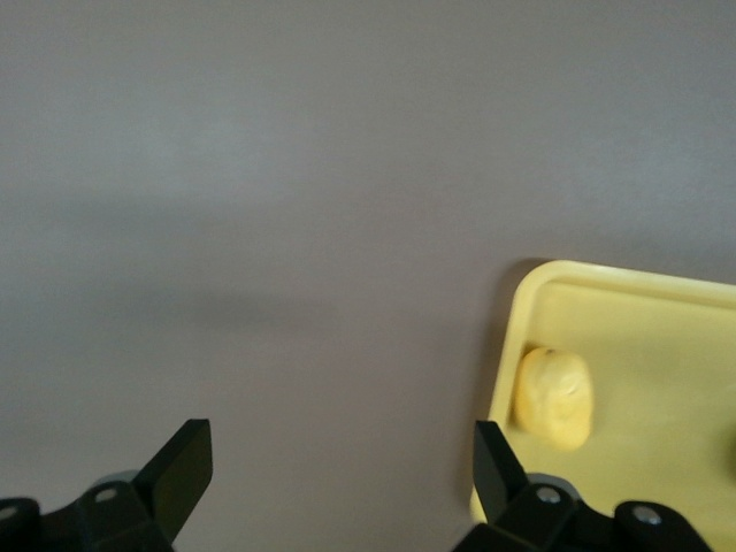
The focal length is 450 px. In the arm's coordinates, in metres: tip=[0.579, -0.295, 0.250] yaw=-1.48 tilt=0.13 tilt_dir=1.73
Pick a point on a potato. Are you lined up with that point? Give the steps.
Potato: at (553, 396)
Going straight down, the gripper lands at: (396, 321)
Gap right in the image ≈ 0.132 m
Gap up in the image ≈ -0.057 m
Image right, in the arm's axes = (cos(yaw), sin(yaw)) = (cos(-1.48), sin(-1.48)) = (0.091, -0.996)
Image up, in the arm's axes = (-sin(yaw), cos(yaw)) = (0.996, 0.091)
Move = gap right × image right + gap up × image up = 0.132 × (0.091, -0.996) + (-0.057) × (0.996, 0.091) = (-0.045, -0.137) m
Goal = tip + move = (0.579, -0.295) + (-0.045, -0.137) = (0.534, -0.432) m
Distance to move = √((-0.045)² + (-0.137)²) = 0.144 m
Lined up (within 0.02 m)? 0.144 ≥ 0.02, so no
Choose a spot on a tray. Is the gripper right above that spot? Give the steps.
Tray: at (652, 334)
Going straight down, the gripper lands at: (396, 321)
Gap right in the image ≈ 0.223 m
Gap up in the image ≈ -0.010 m
Image right, in the arm's axes = (cos(yaw), sin(yaw)) = (cos(-1.48), sin(-1.48)) = (0.091, -0.996)
Image up, in the arm's axes = (-sin(yaw), cos(yaw)) = (0.996, 0.091)
Move = gap right × image right + gap up × image up = 0.223 × (0.091, -0.996) + (-0.010) × (0.996, 0.091) = (0.010, -0.223) m
Goal = tip + move = (0.579, -0.295) + (0.010, -0.223) = (0.589, -0.518) m
Distance to move = √(0.010² + (-0.223)²) = 0.223 m
Lined up (within 0.02 m)? 0.223 ≥ 0.02, so no
